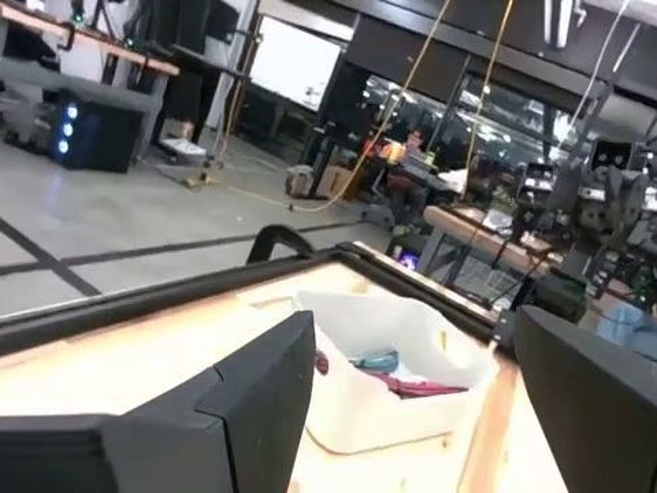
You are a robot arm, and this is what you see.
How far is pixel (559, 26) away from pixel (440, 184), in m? about 1.748 m
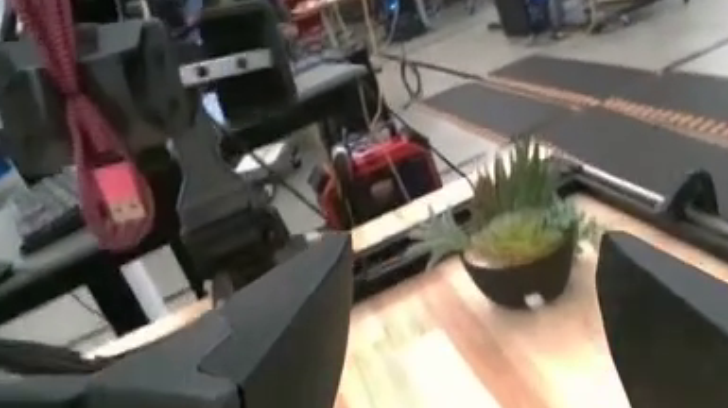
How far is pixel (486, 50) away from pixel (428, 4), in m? about 0.732 m
